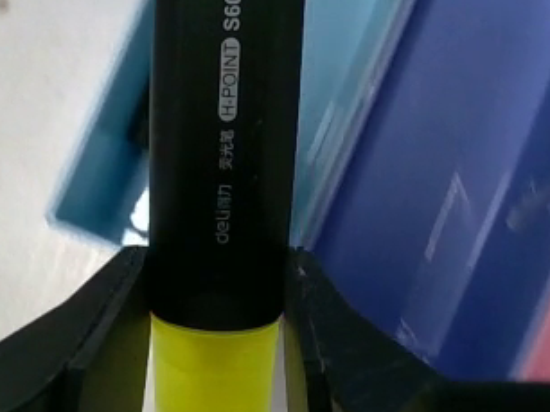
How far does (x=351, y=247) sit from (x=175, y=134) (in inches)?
6.55

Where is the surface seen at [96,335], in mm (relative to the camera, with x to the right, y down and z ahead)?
(-24, 17, 94)

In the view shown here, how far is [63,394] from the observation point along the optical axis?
0.077 m

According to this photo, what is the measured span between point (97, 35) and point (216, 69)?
18.1 cm

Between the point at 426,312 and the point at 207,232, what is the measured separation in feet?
0.561

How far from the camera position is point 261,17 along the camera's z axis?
11.3 cm

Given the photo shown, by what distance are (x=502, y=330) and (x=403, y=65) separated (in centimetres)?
10.9

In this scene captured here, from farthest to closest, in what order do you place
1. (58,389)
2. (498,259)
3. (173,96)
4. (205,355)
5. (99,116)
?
(498,259)
(99,116)
(205,355)
(173,96)
(58,389)

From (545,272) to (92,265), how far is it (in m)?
0.167

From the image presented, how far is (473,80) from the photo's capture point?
0.922ft

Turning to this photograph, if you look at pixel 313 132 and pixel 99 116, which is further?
pixel 313 132

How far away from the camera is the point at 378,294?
28.0cm

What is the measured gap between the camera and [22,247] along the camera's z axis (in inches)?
11.02

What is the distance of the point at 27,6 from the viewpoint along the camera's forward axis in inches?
11.01

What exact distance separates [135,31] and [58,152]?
87 millimetres

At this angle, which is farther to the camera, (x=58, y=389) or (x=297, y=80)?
(x=297, y=80)

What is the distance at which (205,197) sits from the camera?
0.414 feet

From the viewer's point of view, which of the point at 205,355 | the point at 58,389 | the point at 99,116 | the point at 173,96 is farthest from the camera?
the point at 99,116

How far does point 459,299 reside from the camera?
0.921 ft

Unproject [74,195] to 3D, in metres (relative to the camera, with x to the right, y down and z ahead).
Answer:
(-0.063, -0.003, 0.218)

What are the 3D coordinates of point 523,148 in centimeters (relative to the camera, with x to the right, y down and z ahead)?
(9.7, -2.3, 28.0)

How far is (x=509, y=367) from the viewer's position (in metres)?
0.217

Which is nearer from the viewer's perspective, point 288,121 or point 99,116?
point 288,121
